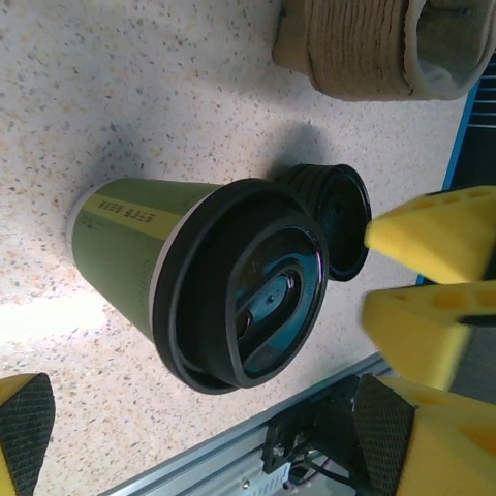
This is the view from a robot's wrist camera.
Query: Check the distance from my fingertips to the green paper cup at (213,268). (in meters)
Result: Approximately 0.048 meters
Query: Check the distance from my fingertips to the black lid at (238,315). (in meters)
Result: Approximately 0.050 meters
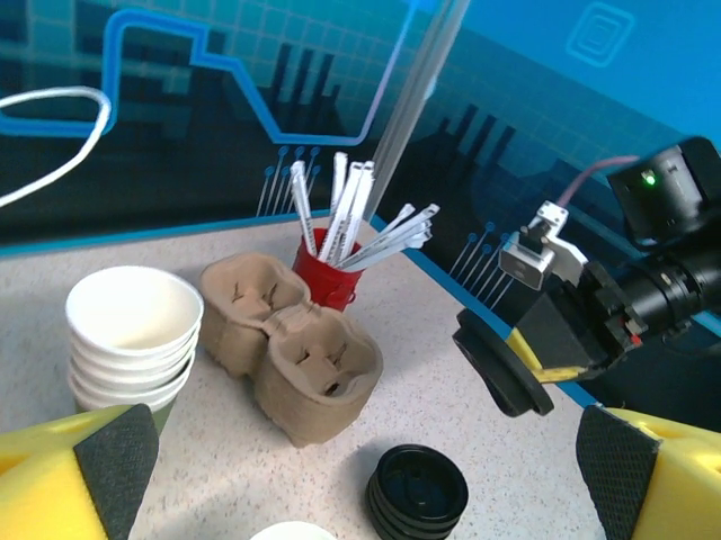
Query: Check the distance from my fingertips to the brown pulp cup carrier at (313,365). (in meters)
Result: Approximately 0.384 meters
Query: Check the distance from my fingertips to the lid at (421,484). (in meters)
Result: Approximately 0.386 meters
